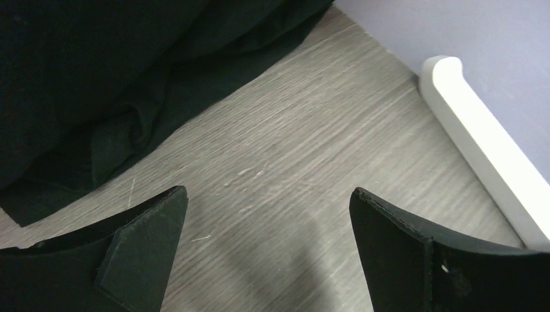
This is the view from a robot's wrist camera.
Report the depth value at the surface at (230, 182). 20.3 centimetres
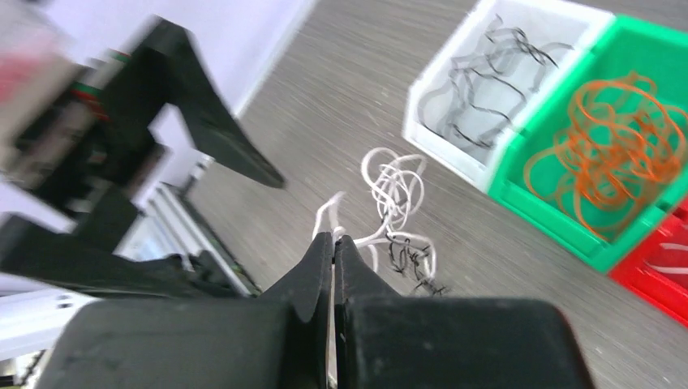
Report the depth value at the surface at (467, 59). 38.6 centimetres
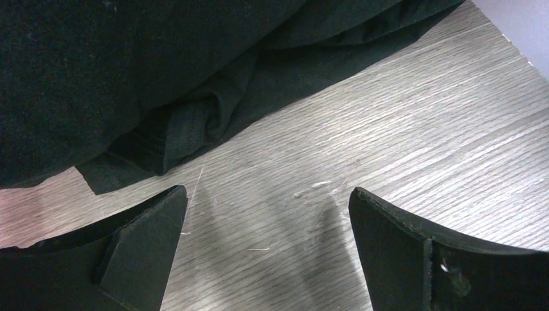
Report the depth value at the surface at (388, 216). 10.1 centimetres
